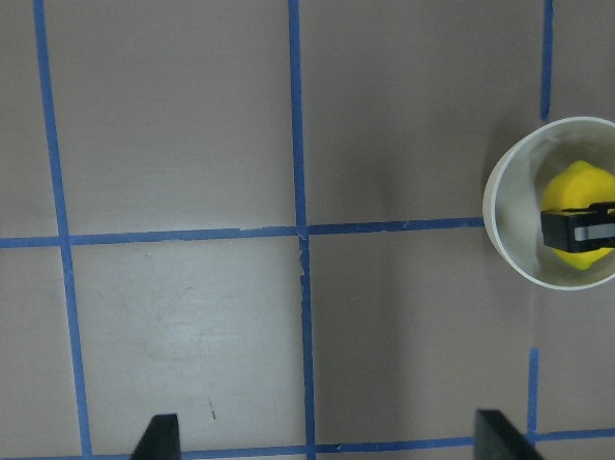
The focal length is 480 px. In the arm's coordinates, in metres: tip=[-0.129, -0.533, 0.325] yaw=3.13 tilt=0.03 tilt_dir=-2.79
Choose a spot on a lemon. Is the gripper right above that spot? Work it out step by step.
Lemon: pixel (584, 185)
Going straight down, the gripper lands at: (293, 273)
Gap right in the image ≈ 0.253 m
Gap up in the image ≈ 0.082 m
Image right, in the arm's axes = (cos(yaw), sin(yaw)) = (cos(3.13), sin(3.13)) = (-1.000, 0.012)
Image up, in the arm's axes = (-sin(yaw), cos(yaw)) = (-0.012, -1.000)
Move = gap right × image right + gap up × image up = 0.253 × (-1.000, 0.012) + 0.082 × (-0.012, -1.000) = (-0.254, -0.079) m
Target = tip + move = (-0.129, -0.533) + (-0.254, -0.079) = (-0.383, -0.612) m
Length of the move = √((-0.254)² + (-0.079)²) = 0.266 m
Lined up (within 0.02 m)? 0.266 ≥ 0.02, so no
